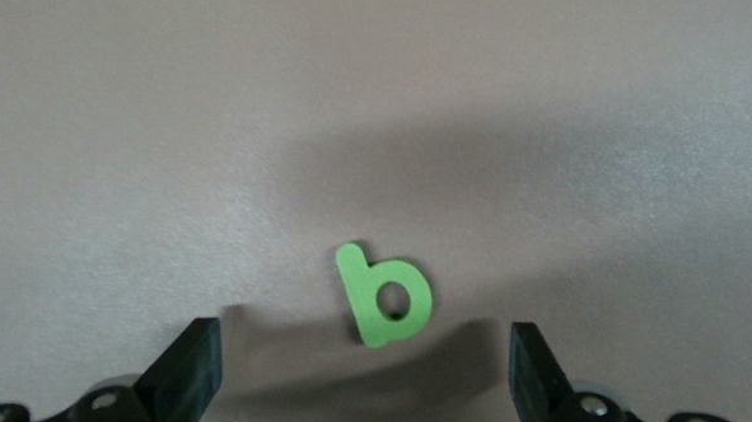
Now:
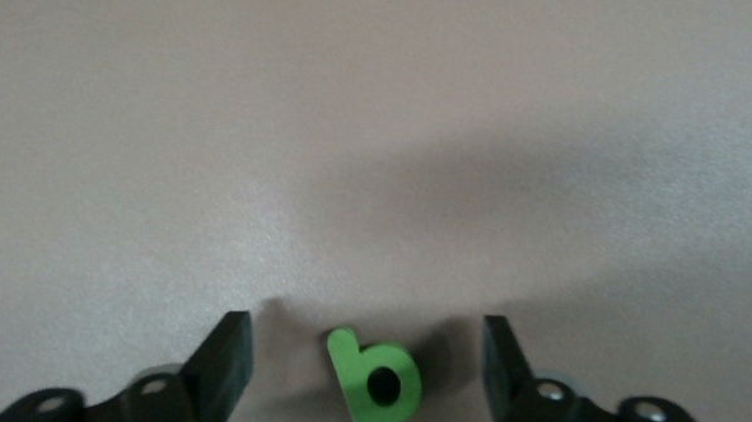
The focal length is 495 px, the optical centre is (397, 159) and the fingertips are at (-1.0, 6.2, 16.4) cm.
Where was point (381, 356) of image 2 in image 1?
[391, 271]
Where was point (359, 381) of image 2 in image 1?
[368, 294]
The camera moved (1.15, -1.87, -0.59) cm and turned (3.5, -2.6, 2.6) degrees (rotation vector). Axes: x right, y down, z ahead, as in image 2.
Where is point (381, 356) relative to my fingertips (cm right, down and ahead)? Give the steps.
In image 1: (391, 271)
Lens distortion: small
Corrected for the turn = (391, 271) rotated by (-3.5, 2.6, -2.6) degrees = (419, 303)
Disparity in y = 303 - 356 = -53 px
Pixels from centre = 303 - 159 = 144 px
Depth = (focal length * move down - pixels from centre * move ahead) / disparity = (495 * (-1.87) - 144 * (-0.59)) / (-53) = (-925.65 - (-84.96)) / (-53) = -840.69 / (-53) = 15.9 cm
Right of the camera = (x - centre x) * depth / focal length = (381 - 397) * 15.9 / 495 = -0.5 cm
Down from the camera = (y - centre y) * depth / focal length = (356 - 159) * 15.9 / 495 = 6.3 cm
From the fingertips = (right, down, depth) - fingertips = (-0.5, 6.3, 15.9) - (-1.0, 6.2, 16.4) = (0.5, 0.1, -0.5) cm
Would the fingertips close on that exact spot? yes
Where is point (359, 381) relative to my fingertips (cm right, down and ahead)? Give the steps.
In image 1: (368, 294)
Lens distortion: small
Corrected for the turn = (368, 294) rotated by (-3.5, 2.6, -2.6) degrees = (397, 328)
Disparity in y = 328 - 381 = -53 px
Pixels from centre = 328 - 159 = 169 px
Depth = (focal length * move down - pixels from centre * move ahead) / disparity = (495 * (-1.87) - 169 * (-0.59)) / (-53) = (-925.65 - (-99.71)) / (-53) = -825.94 / (-53) = 15.6 cm
Right of the camera = (x - centre x) * depth / focal length = (359 - 397) * 15.6 / 495 = -1.2 cm
Down from the camera = (y - centre y) * depth / focal length = (381 - 159) * 15.6 / 495 = 7.0 cm
From the fingertips = (right, down, depth) - fingertips = (-1.2, 7.0, 15.6) - (-1.0, 6.2, 16.4) = (-0.2, 0.8, -0.8) cm
Would the fingertips close on that exact spot? yes
